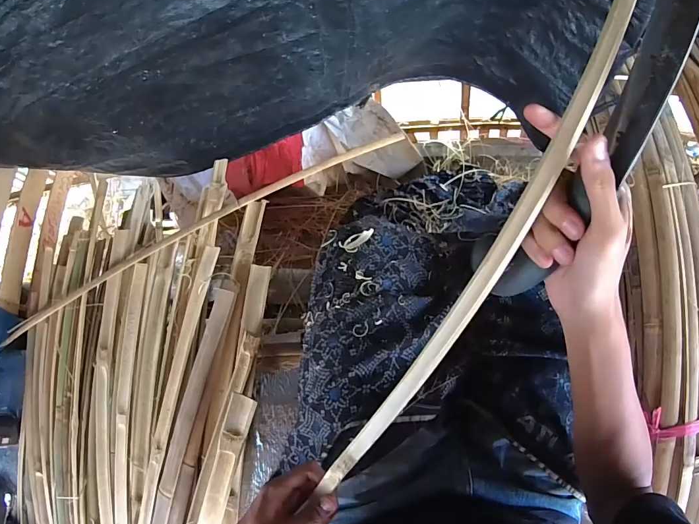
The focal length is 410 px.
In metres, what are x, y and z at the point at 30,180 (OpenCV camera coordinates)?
(-0.820, -0.217, 0.792)

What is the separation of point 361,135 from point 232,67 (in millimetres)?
517

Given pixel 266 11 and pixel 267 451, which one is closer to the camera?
pixel 266 11

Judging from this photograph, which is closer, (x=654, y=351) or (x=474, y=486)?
(x=474, y=486)

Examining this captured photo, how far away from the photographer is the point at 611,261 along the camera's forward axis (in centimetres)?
23.0

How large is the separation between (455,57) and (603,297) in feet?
2.039

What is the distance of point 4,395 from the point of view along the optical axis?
0.627 metres

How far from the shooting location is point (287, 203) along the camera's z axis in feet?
3.945

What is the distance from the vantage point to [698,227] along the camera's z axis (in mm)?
447

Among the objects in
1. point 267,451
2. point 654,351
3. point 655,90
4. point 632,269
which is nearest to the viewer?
point 655,90

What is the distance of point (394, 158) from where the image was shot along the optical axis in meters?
1.088

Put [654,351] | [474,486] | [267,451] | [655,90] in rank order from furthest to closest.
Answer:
[267,451] > [654,351] > [474,486] > [655,90]

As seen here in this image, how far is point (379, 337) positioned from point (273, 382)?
210 mm

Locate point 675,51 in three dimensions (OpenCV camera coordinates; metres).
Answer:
(0.213, -0.139, 0.172)

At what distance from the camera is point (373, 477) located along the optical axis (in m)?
0.422

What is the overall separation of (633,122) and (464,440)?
39.5cm

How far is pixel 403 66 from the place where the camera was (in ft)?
2.347

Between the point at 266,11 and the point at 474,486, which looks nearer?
the point at 474,486

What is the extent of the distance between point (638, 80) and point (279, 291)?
100.8 centimetres

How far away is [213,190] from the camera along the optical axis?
0.651 metres

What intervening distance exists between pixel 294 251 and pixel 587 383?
35.93 inches

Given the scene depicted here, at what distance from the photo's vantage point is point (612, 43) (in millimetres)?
207

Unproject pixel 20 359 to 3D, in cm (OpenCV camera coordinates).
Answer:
(-72.9, 21.0, 65.8)
